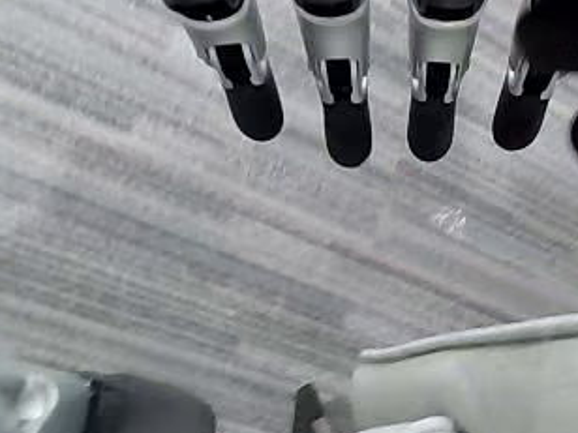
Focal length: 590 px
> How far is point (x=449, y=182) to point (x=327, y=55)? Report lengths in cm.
Approximately 55.1 cm
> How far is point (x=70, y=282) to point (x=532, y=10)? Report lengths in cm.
Approximately 58.0 cm
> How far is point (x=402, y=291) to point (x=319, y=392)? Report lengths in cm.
Approximately 14.5 cm
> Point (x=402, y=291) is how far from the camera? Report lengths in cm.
Approximately 64.9 cm
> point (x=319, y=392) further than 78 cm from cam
No
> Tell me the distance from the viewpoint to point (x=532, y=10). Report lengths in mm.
Approximately 61 mm
